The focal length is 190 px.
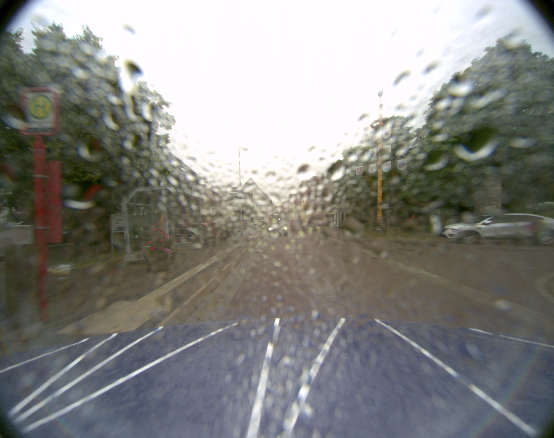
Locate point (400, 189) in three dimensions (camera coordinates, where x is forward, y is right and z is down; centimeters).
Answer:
(2794, 1762, -458)

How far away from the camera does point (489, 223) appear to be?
32.2 ft

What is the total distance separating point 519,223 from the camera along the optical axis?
9.51m

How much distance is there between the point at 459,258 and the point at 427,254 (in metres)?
1.04

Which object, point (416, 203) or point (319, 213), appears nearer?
point (416, 203)

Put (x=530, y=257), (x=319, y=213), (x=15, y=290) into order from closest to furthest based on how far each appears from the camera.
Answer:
(x=15, y=290), (x=530, y=257), (x=319, y=213)

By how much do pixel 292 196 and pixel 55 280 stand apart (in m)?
77.6

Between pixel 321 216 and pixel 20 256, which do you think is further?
pixel 321 216

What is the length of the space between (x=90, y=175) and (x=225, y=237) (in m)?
6.12

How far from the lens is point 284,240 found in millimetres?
14370

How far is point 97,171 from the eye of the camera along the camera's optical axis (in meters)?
7.17

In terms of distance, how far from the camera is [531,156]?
13240 mm

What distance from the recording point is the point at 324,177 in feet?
135

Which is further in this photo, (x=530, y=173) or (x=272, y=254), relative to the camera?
(x=530, y=173)

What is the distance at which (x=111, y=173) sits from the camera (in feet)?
27.1

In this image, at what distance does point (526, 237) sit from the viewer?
9294mm

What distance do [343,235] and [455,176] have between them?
873 cm

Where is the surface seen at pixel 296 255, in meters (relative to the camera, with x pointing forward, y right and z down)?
(8.51, 0.82, 1.48)

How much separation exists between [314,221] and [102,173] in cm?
3062

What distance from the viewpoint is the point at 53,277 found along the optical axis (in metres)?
2.73

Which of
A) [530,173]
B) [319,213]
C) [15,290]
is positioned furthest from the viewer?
[319,213]

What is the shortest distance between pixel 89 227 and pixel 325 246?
13058 mm

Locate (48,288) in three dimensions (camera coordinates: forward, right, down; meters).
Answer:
(2.54, -3.00, 0.87)
